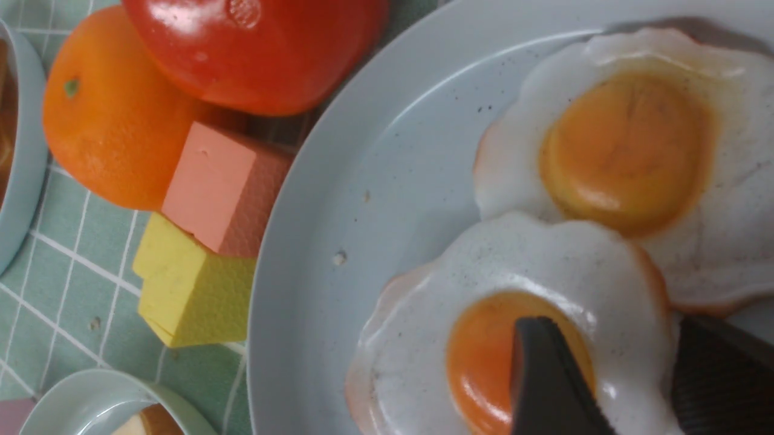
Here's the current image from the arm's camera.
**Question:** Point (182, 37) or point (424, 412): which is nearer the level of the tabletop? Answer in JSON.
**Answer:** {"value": "point (424, 412)"}

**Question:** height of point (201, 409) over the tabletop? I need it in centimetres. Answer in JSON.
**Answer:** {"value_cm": 0.0}

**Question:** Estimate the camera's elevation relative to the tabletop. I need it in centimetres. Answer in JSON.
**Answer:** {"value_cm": 14.8}

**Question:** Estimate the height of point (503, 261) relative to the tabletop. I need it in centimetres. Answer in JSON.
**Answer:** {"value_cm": 2.4}

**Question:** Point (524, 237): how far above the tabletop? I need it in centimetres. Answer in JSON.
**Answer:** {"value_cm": 2.3}

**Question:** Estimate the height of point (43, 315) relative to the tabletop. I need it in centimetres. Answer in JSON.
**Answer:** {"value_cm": 0.0}

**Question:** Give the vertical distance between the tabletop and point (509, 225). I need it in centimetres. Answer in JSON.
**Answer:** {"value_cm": 2.3}

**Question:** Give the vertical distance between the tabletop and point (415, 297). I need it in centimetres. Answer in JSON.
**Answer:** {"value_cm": 2.6}

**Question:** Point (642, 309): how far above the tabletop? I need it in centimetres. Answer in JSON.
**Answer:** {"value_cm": 2.5}

